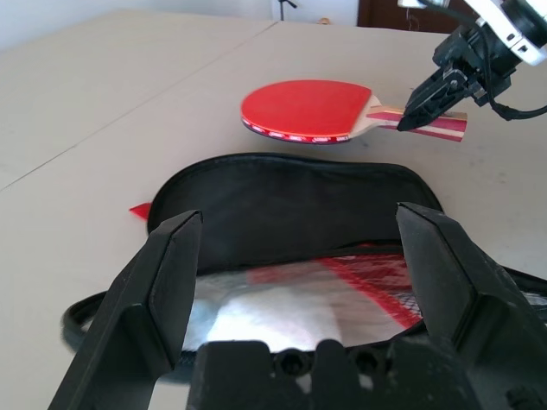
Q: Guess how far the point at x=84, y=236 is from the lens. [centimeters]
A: 32.9 centimeters
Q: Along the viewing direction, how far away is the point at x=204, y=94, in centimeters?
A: 54.2 centimeters
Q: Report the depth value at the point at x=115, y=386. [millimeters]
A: 69 millimeters
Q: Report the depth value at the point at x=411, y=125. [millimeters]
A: 355 millimeters
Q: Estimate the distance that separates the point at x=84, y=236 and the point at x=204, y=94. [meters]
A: 0.306 meters
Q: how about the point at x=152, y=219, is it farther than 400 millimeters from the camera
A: nope
